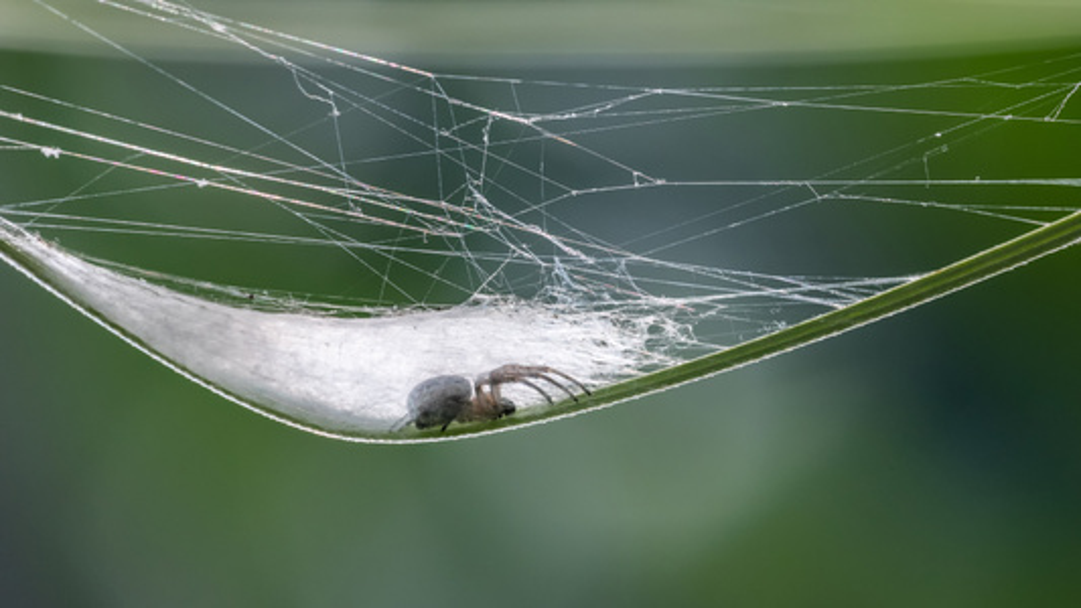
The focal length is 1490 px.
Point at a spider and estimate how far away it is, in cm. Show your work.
Position in the image: (479, 394)
Opposite edges: (410, 408), (572, 377)
Span in the image = √((572 − 410)² + (408 − 377)²) = 165 px
True span ≈ 1.2 cm
Depth = focal length × true span ÷ span in the image = 1490 × 1.2 ÷ 165 = 10.8 cm
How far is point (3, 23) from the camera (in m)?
0.135
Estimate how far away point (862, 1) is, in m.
0.138
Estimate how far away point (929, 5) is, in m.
0.134
